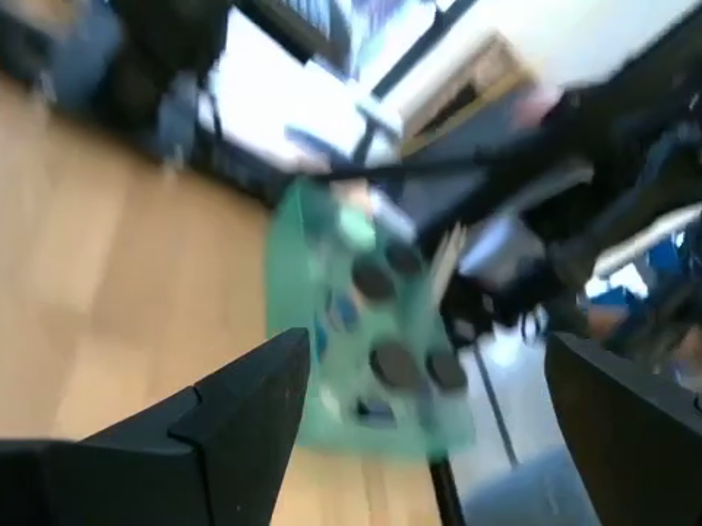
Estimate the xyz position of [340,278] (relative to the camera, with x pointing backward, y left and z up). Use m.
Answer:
(-0.407, 0.009, -0.013)

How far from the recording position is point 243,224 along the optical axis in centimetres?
48.5

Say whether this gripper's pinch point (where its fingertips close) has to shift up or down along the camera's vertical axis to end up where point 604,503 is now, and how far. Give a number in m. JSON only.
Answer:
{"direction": "down", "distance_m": 0.022}

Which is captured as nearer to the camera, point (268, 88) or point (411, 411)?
point (411, 411)

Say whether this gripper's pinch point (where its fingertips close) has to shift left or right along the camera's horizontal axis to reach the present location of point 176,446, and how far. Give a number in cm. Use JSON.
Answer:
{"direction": "left", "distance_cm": 3.8}

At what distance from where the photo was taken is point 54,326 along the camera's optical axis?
11.91 inches

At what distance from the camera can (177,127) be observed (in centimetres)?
46.8

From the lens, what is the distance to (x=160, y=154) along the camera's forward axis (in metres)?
0.44

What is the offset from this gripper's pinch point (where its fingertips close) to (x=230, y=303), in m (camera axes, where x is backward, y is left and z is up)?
(-0.303, 0.119, -0.014)

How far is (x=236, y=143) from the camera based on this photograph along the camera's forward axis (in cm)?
52.8

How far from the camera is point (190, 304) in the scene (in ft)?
1.26

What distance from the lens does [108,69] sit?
0.41m

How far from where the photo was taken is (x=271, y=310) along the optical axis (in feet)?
1.41

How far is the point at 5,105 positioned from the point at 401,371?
1.200ft

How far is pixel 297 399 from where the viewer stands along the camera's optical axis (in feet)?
0.32

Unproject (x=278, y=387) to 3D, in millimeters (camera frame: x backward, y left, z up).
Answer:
(-85, 13, -22)

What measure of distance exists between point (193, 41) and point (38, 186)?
0.16m

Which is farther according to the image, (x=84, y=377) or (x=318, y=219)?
(x=318, y=219)

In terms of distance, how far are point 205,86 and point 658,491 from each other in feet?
1.92

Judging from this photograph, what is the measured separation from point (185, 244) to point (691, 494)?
0.41 meters

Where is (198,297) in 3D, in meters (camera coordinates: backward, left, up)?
(-0.392, 0.123, -0.028)

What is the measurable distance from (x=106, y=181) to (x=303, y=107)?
387 mm

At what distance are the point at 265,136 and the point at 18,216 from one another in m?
0.31

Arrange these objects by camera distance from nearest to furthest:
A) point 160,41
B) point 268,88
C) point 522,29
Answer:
point 160,41, point 268,88, point 522,29

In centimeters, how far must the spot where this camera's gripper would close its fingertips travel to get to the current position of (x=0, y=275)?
29.9

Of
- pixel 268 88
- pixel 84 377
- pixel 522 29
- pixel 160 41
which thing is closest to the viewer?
pixel 84 377

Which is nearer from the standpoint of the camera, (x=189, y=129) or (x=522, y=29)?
(x=189, y=129)
